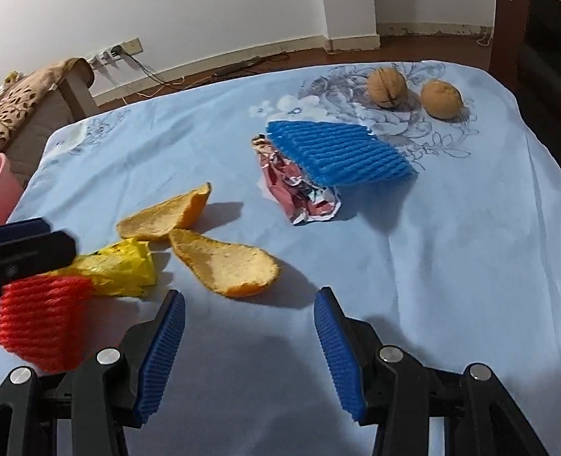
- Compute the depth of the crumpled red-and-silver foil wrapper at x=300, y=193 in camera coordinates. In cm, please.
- 19.6 cm
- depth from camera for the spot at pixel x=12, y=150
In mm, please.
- 509 mm
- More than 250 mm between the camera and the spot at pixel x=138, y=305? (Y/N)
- N
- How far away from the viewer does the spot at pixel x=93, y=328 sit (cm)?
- 16.4 cm
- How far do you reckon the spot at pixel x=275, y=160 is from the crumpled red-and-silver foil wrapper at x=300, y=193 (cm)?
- 2.9 cm
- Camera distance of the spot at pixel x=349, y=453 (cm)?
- 10.8 cm
